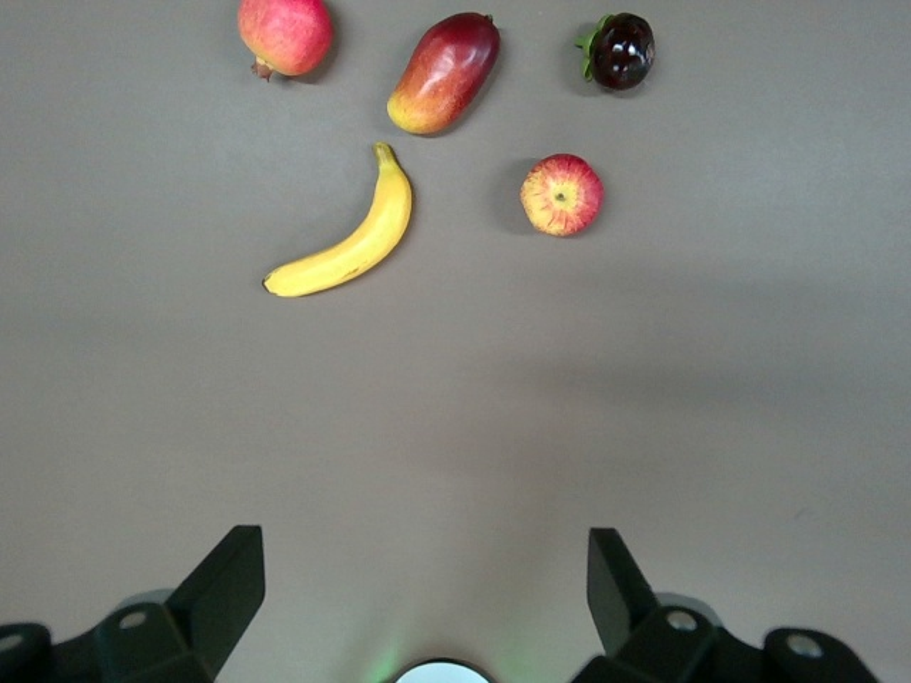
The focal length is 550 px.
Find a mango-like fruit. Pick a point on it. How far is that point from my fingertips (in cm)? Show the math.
Where the fingertips would meet: pixel (425, 556), depth ~ 16.4 cm
Mango-like fruit: pixel (453, 57), depth ~ 47.9 cm
Ahead = object depth - fingertip depth = 47.9 - 16.4 = 31.5 cm
Right of the fingertips ~ 0.4 cm
Down from the fingertips ~ -31.6 cm
Straight-line distance = sqrt(ahead**2 + right**2 + down**2) = sqrt(31.5**2 + 0.4**2 + (-31.6)**2) = 44.6 cm
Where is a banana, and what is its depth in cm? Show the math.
Pixel: (320, 271)
Edges: (302, 295), (404, 172)
Size in pixels = sqrt((404 - 302)**2 + (295 - 172)**2) = 160 px
Actual size ~ 16.0 cm
Depth = focal length * actual size / size in pixels = 550 * 16.0 / 160 = 55.0 cm
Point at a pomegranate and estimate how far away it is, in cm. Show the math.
Pixel: (289, 34)
Edges: (244, 39), (332, 39)
Size in pixels = 332 - 244 = 88 px
Actual size ~ 7.7 cm
Depth = focal length * actual size / size in pixels = 550 * 7.7 / 88 = 48.1 cm
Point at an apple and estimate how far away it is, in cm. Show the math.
Pixel: (561, 192)
Edges: (544, 158), (580, 231)
Size in pixels = sqrt((580 - 544)**2 + (231 - 158)**2) = 81 px
Actual size ~ 7.3 cm
Depth = focal length * actual size / size in pixels = 550 * 7.3 / 81 = 49.6 cm
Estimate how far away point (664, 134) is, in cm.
53.6
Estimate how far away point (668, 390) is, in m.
0.601
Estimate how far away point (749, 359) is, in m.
0.587
